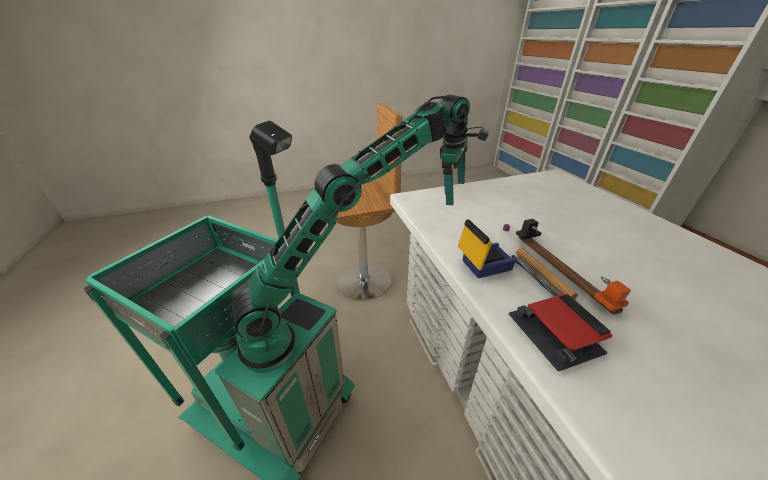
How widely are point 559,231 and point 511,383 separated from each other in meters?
0.750

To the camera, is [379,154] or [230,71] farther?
[230,71]

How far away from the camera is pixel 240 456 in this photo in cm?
130.6

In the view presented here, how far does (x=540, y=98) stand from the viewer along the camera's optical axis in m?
3.496

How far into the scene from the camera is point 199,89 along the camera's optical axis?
296.1 centimetres

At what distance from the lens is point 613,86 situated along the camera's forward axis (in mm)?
2717

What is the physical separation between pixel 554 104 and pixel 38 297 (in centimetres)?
506.4

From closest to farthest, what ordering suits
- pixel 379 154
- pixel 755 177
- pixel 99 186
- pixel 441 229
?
pixel 379 154 → pixel 441 229 → pixel 755 177 → pixel 99 186

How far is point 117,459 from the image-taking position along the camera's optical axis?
56.06 inches

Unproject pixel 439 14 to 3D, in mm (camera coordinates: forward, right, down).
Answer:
(3256, 605, -2456)

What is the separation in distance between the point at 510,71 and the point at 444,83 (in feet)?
3.085

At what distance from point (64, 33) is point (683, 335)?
172.77 inches

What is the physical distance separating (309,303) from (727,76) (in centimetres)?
302.7

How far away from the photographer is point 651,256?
1.251 meters

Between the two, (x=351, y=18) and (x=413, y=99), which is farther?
(x=413, y=99)

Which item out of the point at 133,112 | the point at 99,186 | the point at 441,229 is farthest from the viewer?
the point at 99,186

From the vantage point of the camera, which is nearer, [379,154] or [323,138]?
[379,154]

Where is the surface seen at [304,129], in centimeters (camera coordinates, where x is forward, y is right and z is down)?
(346.7, -92.2, -128.2)

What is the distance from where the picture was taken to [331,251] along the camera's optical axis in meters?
2.763

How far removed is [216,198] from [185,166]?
0.462m

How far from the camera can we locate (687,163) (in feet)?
7.694

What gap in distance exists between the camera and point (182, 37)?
2.717 meters

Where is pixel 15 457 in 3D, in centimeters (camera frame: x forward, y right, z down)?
(143.2, -176.6, 104.2)
